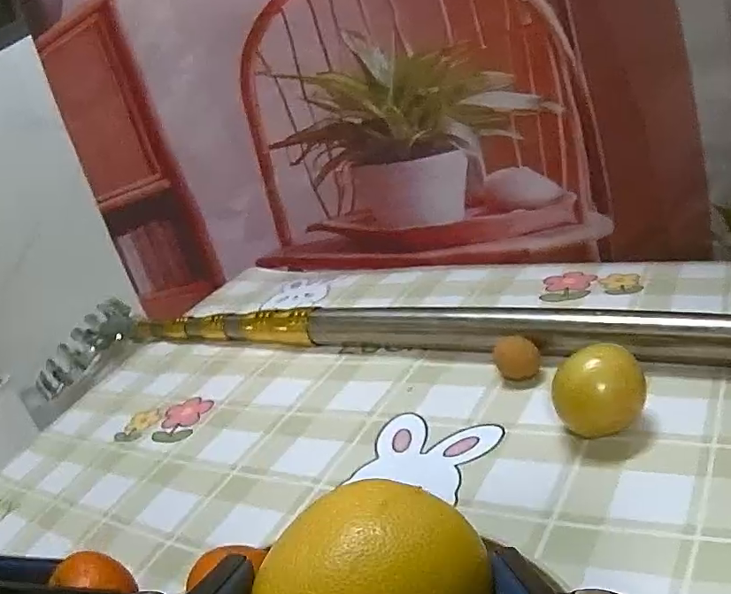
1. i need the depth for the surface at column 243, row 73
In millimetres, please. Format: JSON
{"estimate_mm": 858}
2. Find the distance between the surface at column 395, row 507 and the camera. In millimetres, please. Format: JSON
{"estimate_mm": 121}
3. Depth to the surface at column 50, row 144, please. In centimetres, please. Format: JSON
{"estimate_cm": 142.8}
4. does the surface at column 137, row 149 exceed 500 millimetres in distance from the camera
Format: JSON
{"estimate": true}
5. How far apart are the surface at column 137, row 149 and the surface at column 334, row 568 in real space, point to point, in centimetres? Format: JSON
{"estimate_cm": 98.3}
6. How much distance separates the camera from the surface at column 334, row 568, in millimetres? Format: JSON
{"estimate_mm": 112}
